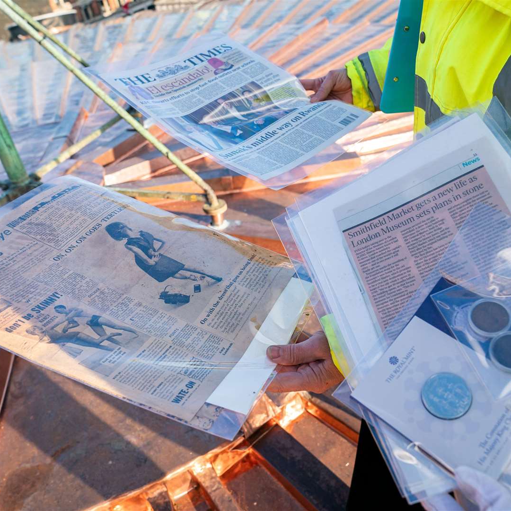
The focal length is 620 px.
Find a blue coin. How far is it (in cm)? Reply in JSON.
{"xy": [446, 396], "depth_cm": 46.5}
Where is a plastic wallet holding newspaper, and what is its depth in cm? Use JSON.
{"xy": [239, 108], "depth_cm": 80.3}
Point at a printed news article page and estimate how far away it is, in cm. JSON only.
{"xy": [455, 249], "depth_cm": 51.2}
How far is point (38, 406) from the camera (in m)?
1.071
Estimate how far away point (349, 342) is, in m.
0.520
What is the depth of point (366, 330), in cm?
52.0
